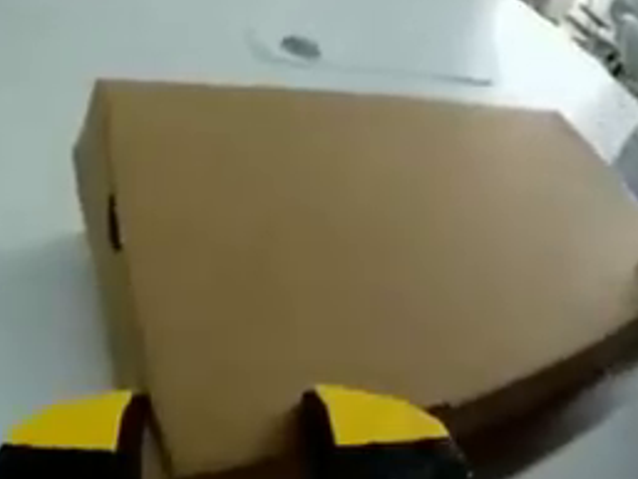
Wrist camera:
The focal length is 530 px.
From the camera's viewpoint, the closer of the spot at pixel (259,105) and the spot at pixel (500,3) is the spot at pixel (259,105).
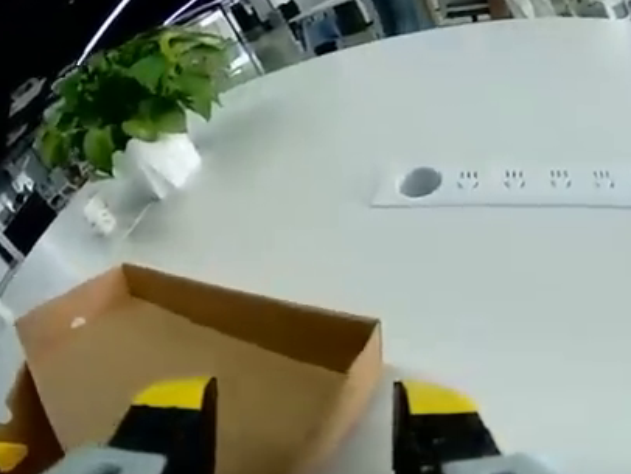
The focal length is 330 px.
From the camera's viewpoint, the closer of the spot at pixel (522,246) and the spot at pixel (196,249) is the spot at pixel (522,246).
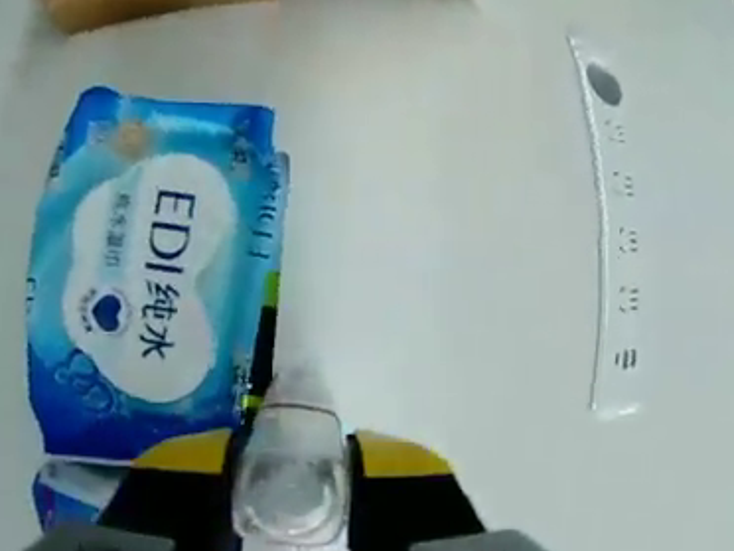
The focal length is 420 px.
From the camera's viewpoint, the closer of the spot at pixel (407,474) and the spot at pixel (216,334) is the spot at pixel (407,474).
